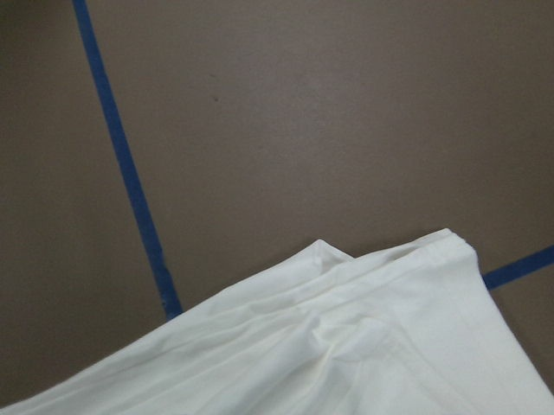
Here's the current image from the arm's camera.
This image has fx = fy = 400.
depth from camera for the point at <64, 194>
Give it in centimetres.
26.6
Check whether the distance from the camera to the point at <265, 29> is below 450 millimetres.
Yes
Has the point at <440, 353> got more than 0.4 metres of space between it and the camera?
No
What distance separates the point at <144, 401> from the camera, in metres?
0.220
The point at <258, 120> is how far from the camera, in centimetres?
28.5
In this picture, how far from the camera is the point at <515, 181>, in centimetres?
27.0
